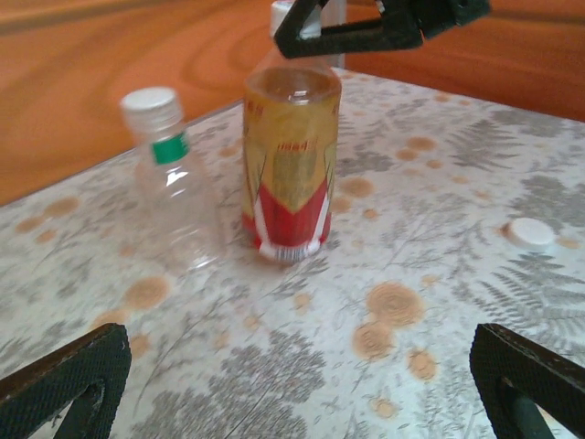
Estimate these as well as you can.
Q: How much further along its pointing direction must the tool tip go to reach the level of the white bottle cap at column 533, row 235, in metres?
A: 0.229
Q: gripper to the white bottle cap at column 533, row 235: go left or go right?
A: right
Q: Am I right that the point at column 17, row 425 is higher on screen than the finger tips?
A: no
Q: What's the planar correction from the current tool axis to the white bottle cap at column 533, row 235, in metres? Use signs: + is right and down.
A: 0.227, 0.093
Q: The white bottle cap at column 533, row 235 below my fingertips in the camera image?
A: no
